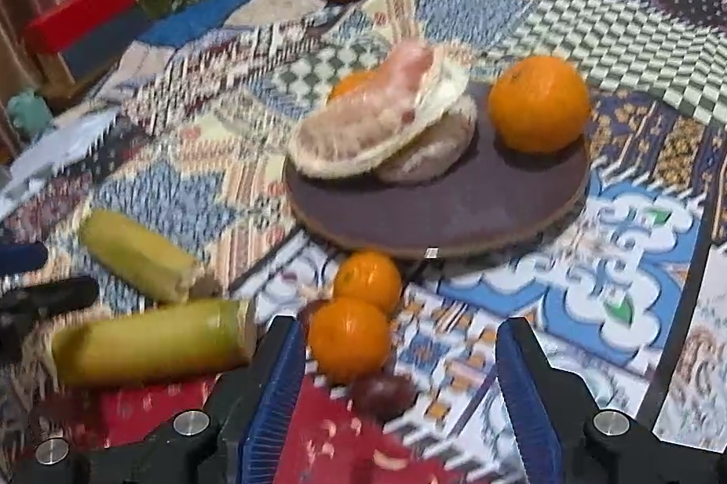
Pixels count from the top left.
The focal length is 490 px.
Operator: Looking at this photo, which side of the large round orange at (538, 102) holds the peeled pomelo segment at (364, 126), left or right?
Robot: left
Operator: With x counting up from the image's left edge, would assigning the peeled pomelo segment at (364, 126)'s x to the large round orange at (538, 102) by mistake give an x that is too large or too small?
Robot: too small
